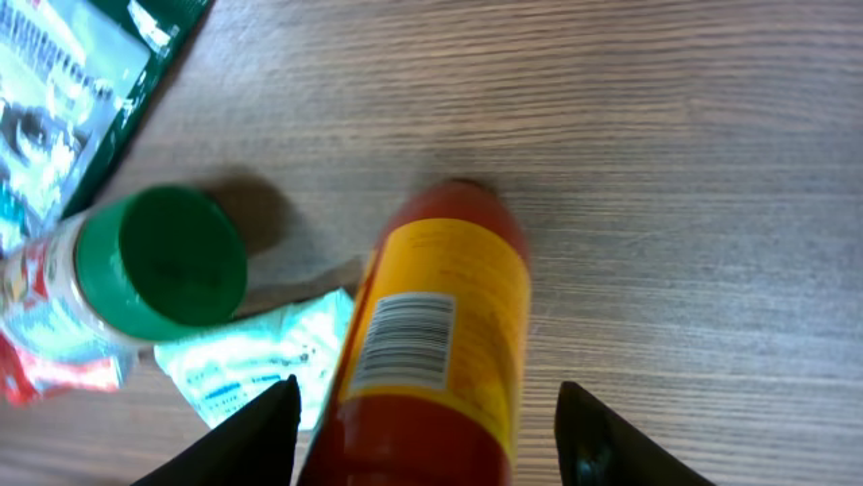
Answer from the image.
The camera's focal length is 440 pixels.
### Relative to the camera, where is the green packet? Axes are x right, y down, z forward; units are inches.
(-5.5, -3.1, 7.0)

### Report the vector from the camera to the barcode as three numbers in inches, with axes x right, y down, z forward.
(-0.2, 0.9, 4.2)

### If the camera's axes are x right, y down, z forward, what are the coordinates of the green lid relative to the camera, in inches?
(-4.2, 0.2, 6.8)

